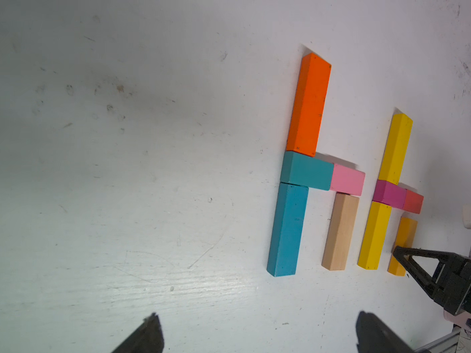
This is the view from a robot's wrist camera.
Fingertips to the short teal block at column 308, row 172: how far?
About 16.1 cm.
How far must the end effector travel sideways and vertically to aim directly at the orange block at column 315, row 67?
Right 5.0 cm, up 9.5 cm.
Would the gripper still be short of the orange block at column 315, row 67 after advancing 11 cm in the direction it points?
Yes.
